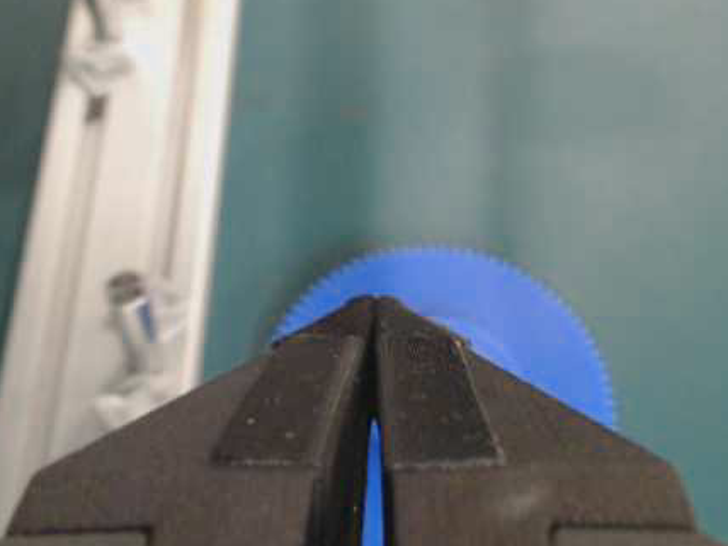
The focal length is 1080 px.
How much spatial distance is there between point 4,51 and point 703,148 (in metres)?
0.287

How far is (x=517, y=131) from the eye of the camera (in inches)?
17.60

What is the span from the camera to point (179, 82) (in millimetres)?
401

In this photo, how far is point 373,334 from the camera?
14.6 centimetres

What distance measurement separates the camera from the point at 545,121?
45.1 centimetres

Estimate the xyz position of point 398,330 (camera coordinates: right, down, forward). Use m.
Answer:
(0.005, 0.008, 0.143)

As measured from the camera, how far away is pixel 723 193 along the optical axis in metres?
0.440

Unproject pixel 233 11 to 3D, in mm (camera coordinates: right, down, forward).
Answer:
(-50, -101, 422)

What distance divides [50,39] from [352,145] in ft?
0.416

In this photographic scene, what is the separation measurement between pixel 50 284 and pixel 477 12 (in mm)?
226

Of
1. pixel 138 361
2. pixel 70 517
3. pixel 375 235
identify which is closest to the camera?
pixel 70 517

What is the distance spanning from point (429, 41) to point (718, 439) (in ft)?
0.677

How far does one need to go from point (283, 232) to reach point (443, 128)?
84 millimetres

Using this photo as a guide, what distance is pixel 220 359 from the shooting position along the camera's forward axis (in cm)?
37.9

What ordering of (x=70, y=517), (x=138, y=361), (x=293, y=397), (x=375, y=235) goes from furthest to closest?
(x=375, y=235)
(x=138, y=361)
(x=293, y=397)
(x=70, y=517)

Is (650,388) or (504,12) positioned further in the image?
(504,12)

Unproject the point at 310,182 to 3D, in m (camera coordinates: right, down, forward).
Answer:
(-0.021, -0.035, 0.424)

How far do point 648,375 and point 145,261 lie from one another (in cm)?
18.2

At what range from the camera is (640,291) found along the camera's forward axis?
0.408 m

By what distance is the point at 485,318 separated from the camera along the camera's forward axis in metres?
0.362

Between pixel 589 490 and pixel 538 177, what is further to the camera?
pixel 538 177

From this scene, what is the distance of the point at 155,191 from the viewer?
1.257 ft
